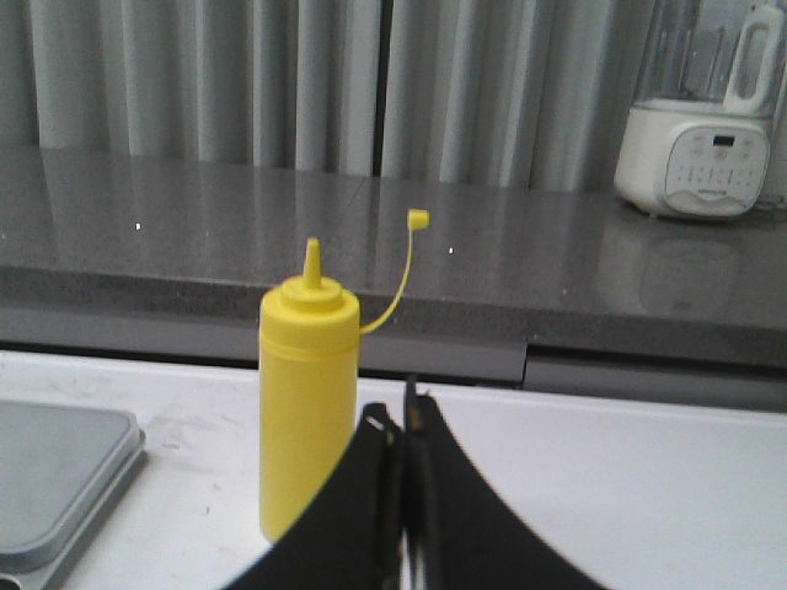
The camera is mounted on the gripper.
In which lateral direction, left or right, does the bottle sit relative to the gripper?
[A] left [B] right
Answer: A
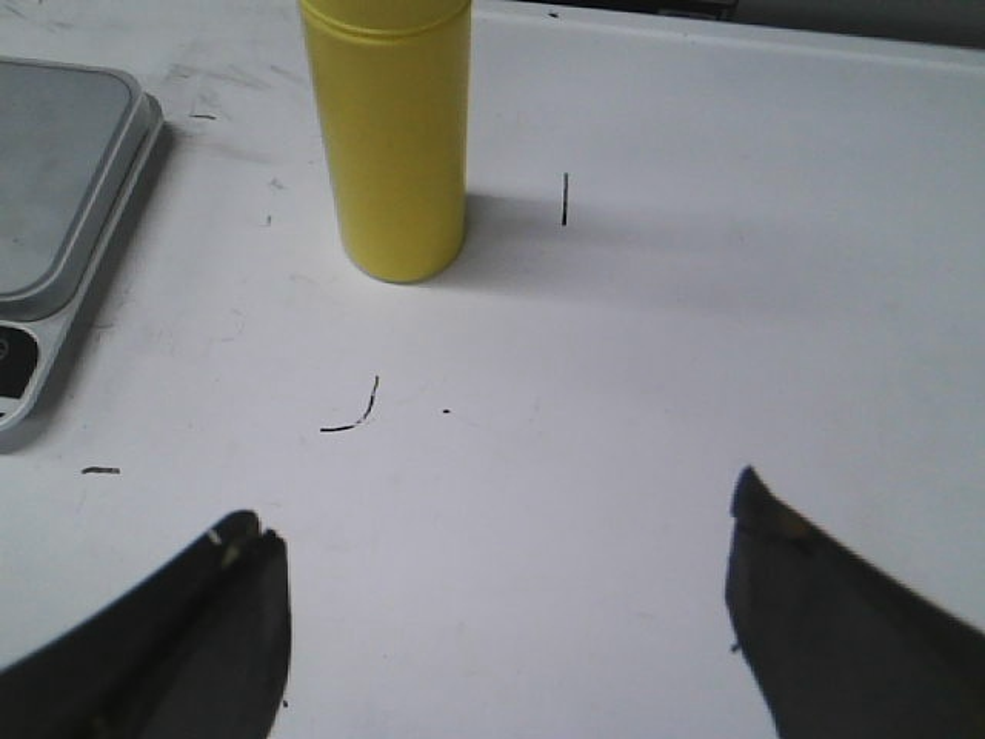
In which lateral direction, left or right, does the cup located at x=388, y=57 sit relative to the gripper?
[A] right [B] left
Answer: B
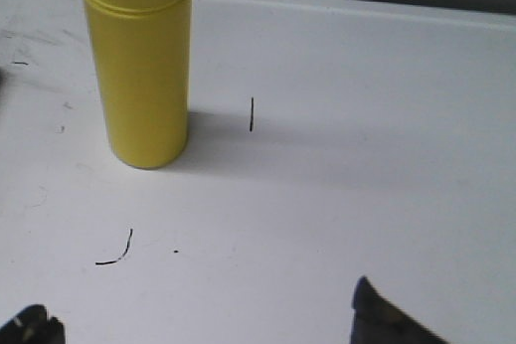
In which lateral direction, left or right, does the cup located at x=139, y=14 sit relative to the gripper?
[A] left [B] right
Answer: A
